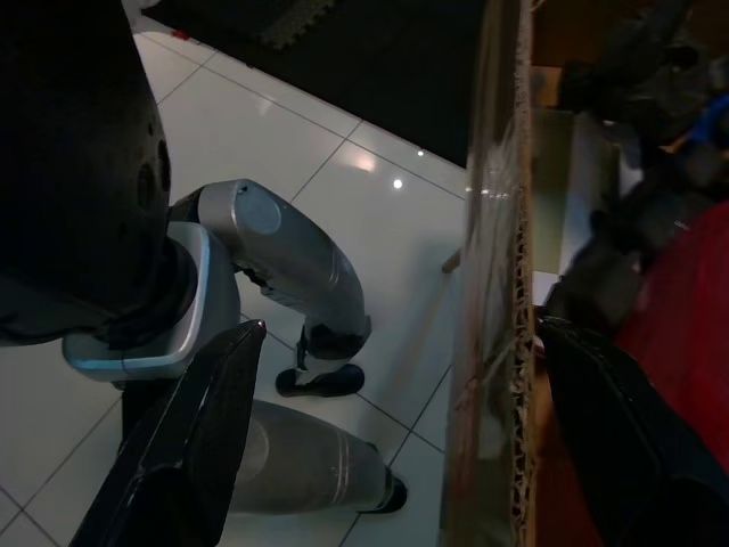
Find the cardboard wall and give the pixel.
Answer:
(502,286)

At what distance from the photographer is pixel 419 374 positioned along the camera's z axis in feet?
3.061

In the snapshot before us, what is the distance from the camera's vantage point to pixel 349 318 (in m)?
0.605

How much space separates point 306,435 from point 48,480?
727 millimetres

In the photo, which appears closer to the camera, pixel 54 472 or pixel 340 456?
pixel 340 456

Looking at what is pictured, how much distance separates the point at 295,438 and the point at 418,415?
536 millimetres

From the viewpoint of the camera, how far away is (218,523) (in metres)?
0.077

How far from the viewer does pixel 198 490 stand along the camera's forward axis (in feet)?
0.235

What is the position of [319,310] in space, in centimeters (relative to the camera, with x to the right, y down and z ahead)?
(-5.4, 5.0, 55.3)

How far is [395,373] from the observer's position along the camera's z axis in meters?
0.936

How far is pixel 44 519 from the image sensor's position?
2.705 ft

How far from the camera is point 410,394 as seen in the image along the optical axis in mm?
911

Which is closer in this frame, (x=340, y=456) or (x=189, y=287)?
(x=189, y=287)

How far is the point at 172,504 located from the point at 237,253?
33.1 cm

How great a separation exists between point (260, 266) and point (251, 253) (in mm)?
25

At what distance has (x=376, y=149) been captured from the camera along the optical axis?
1.249 meters

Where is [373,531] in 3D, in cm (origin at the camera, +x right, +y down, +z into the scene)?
(1.4, 45.4, 79.4)

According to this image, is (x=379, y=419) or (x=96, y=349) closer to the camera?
(x=96, y=349)
